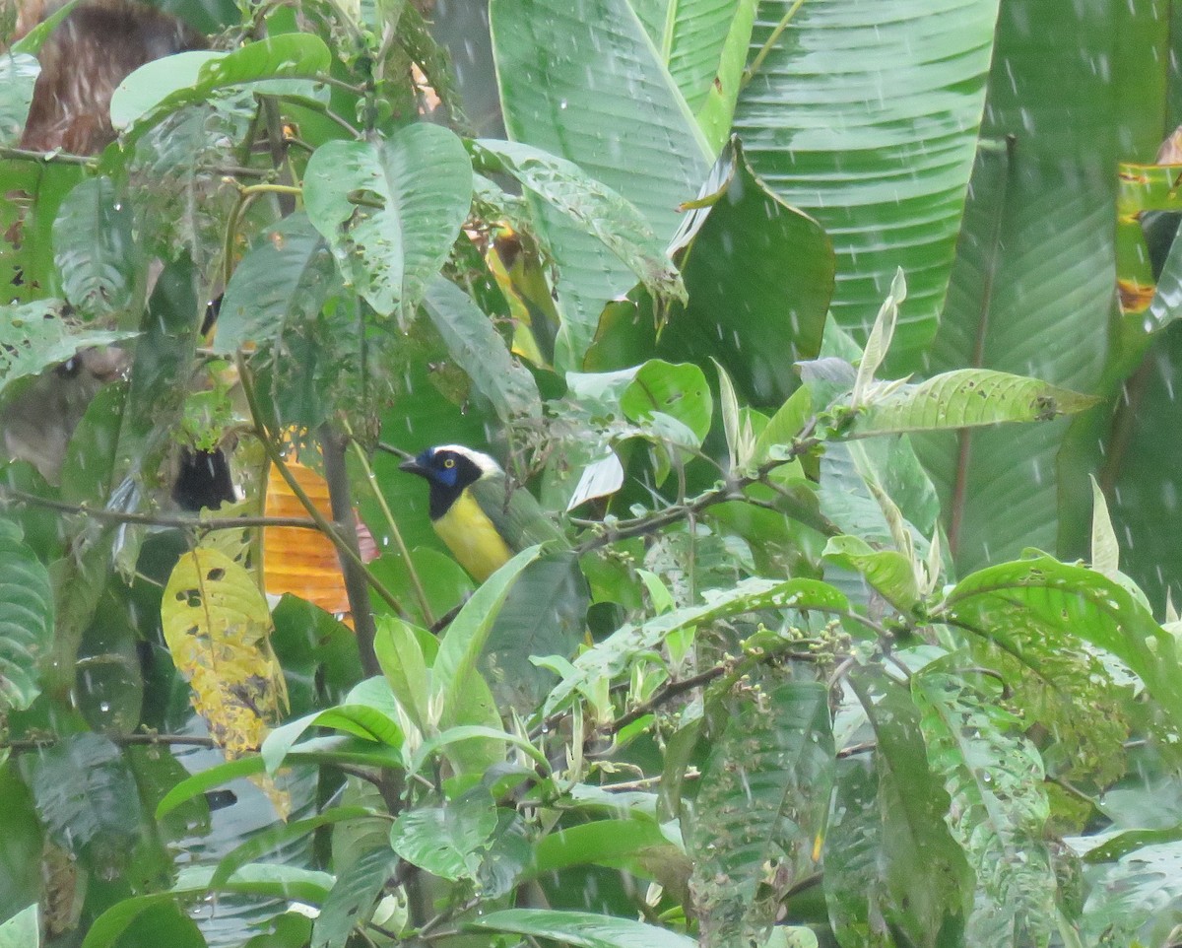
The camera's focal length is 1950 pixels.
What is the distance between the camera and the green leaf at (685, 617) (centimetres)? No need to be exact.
95 cm from the camera.
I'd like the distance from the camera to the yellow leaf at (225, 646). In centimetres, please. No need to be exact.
Close to 121 cm.
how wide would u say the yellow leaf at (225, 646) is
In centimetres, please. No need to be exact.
Just about 6 cm.
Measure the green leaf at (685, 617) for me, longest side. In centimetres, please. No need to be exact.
15 cm or so.
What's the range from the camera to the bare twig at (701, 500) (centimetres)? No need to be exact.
I'd estimate 111 cm.
